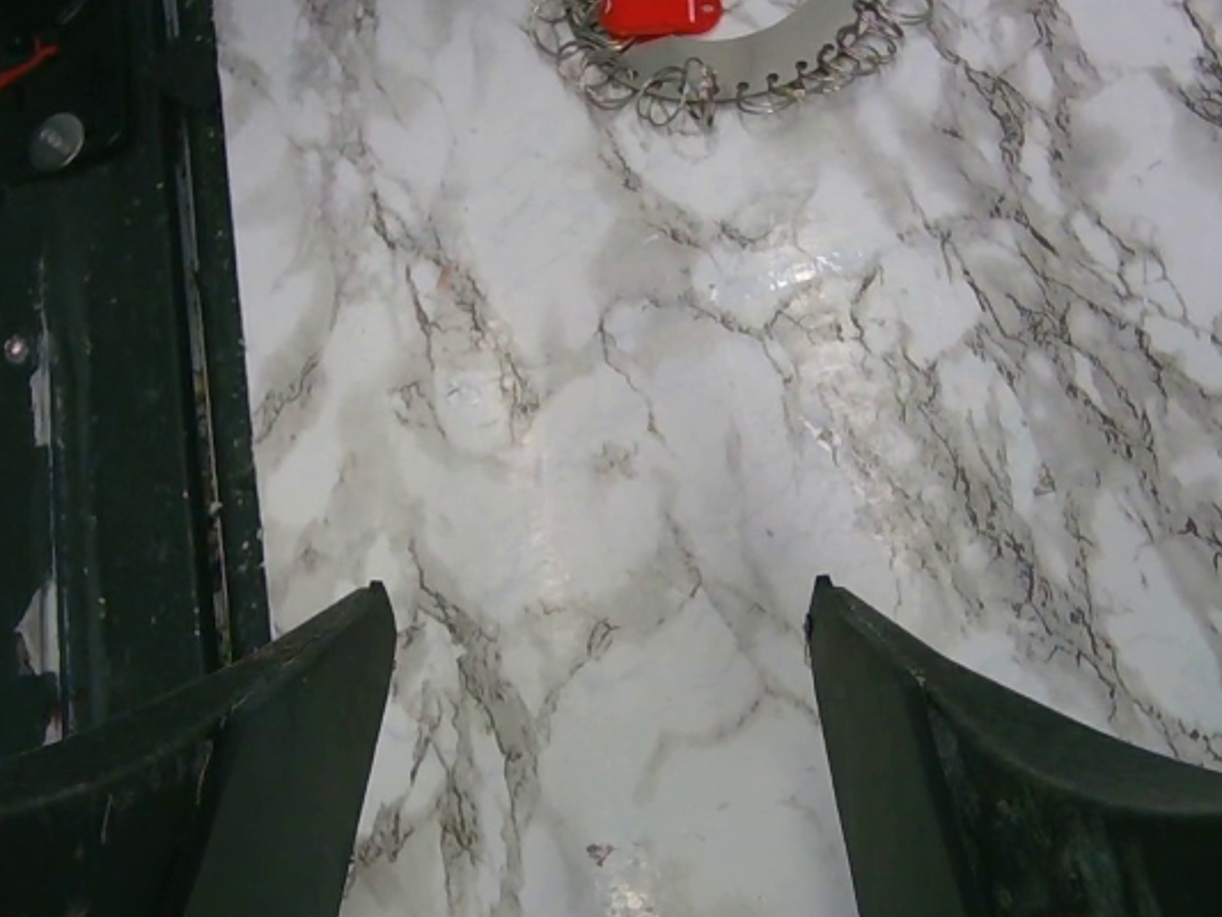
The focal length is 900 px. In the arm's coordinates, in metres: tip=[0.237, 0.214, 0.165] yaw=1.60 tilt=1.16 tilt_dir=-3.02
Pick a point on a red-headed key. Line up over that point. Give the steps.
Red-headed key: at (638, 10)
Where the gripper would land: (715, 676)
Offset right in the image ≈ -0.019 m
Offset up in the image ≈ 0.257 m
Image right, in the arm's axes = (cos(yaw), sin(yaw)) = (cos(1.60), sin(1.60)) = (-0.029, 1.000)
Image up, in the arm's axes = (-sin(yaw), cos(yaw)) = (-1.000, -0.029)
Move = offset right × image right + offset up × image up = -0.019 × (-0.029, 1.000) + 0.257 × (-1.000, -0.029) = (-0.256, -0.026) m
Target = tip + move = (0.237, 0.214) + (-0.256, -0.026) = (-0.019, 0.188) m
Distance to move = √((-0.256)² + (-0.026)²) = 0.257 m
Already lined up (within 0.02 m)? 0.257 ≥ 0.02, so no
